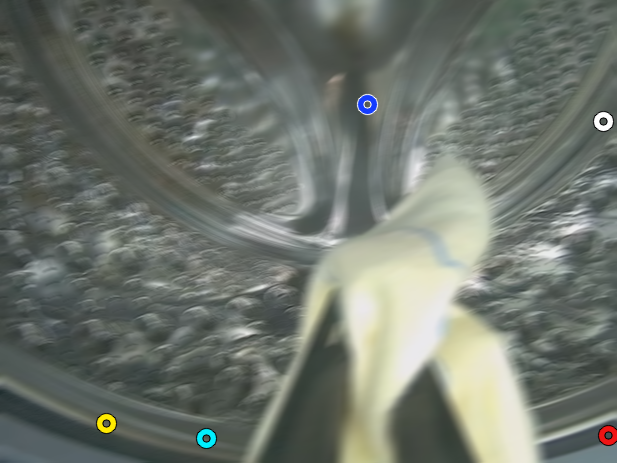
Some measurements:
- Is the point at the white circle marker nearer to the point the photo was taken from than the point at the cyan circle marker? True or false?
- False
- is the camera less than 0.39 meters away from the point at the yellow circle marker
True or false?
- True
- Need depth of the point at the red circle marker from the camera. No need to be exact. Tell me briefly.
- Around 0.16 meters.
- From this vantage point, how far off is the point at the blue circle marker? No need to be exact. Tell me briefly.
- Looks like 0.34 meters.
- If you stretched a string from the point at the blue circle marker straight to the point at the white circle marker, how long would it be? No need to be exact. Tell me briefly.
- 0.21 meters or so.
